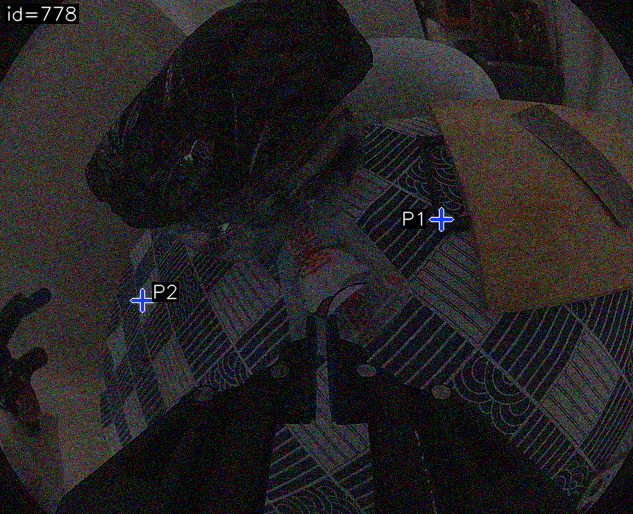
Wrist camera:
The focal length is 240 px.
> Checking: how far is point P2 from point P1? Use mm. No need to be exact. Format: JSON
{"answer_mm": 440}
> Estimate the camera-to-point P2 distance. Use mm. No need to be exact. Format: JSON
{"answer_mm": 337}
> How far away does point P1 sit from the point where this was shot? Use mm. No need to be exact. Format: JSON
{"answer_mm": 175}
